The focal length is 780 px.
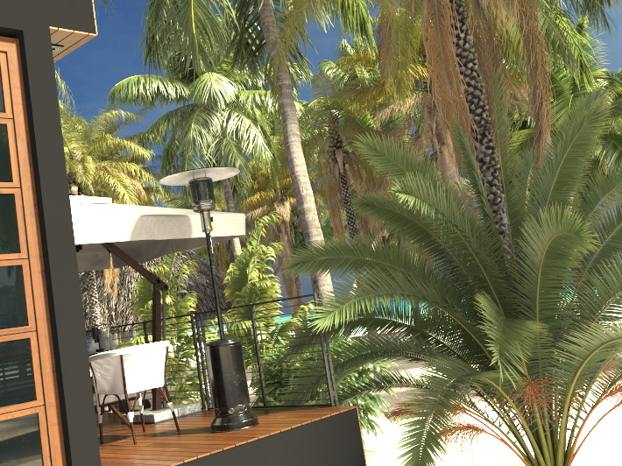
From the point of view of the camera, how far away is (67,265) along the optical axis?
16.0ft

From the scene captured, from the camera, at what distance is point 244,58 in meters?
17.8

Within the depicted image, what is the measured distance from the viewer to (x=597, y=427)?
14.0m

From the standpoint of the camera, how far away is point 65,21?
17.0ft

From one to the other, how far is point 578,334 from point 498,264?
1711mm

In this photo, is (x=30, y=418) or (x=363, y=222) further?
(x=363, y=222)

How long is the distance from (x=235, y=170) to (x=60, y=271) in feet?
7.27

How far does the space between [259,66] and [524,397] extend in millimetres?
12669

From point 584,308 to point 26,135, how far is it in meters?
5.68

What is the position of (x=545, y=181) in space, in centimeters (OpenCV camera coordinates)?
(228, -50, 764)

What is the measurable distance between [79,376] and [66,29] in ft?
7.57

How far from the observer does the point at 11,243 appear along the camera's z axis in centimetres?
472

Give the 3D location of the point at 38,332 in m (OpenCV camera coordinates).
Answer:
(-1.68, 0.61, 4.73)

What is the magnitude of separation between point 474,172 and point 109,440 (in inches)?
195

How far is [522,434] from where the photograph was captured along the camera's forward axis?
566 inches

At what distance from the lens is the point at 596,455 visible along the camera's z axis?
1091 cm

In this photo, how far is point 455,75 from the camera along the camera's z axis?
9.91m

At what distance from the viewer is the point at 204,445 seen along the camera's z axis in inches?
228

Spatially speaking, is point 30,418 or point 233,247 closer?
point 30,418

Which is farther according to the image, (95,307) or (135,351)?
(95,307)

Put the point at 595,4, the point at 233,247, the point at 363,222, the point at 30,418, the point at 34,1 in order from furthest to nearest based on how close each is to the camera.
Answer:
the point at 233,247 > the point at 363,222 > the point at 595,4 > the point at 34,1 > the point at 30,418

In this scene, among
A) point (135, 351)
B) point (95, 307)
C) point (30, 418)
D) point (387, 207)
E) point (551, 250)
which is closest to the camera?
point (30, 418)

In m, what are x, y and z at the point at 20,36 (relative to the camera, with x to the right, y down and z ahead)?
(-1.89, -1.28, 4.94)
